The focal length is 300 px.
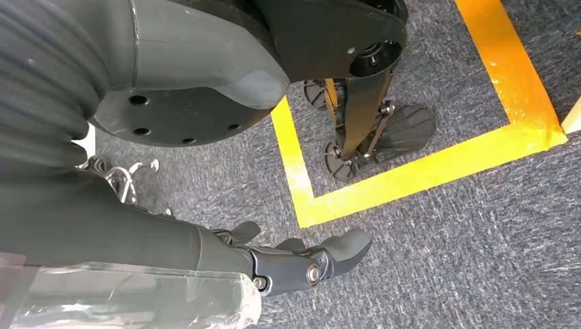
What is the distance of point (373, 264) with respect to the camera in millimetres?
780

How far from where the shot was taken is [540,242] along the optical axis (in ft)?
1.917

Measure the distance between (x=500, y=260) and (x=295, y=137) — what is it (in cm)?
62.9

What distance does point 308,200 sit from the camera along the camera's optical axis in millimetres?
917

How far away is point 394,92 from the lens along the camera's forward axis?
793mm

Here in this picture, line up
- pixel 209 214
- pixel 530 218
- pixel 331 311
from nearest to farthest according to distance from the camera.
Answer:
pixel 530 218, pixel 331 311, pixel 209 214

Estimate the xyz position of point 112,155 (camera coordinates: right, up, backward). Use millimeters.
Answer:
(-1061, 75, -1752)

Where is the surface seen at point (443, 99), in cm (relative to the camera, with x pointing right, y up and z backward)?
(37.8, 17.0, -72.0)

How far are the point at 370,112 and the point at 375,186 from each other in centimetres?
37.4

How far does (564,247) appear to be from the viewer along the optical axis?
564 mm

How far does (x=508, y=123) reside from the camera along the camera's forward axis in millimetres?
637

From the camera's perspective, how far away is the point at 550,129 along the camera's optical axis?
0.595 m

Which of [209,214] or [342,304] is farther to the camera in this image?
[209,214]

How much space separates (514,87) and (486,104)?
2.34 inches

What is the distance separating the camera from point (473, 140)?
0.673m

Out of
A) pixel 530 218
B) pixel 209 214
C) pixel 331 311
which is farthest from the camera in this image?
pixel 209 214

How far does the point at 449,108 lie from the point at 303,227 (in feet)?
1.708

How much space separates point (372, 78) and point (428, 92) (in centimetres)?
46.9

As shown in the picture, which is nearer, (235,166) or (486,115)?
(486,115)

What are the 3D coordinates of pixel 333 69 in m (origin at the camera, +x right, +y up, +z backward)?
(0.044, 0.099, -0.296)

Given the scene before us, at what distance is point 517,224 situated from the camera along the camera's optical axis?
60.9 cm

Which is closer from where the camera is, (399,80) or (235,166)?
(399,80)

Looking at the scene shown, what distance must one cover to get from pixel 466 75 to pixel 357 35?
57.7cm
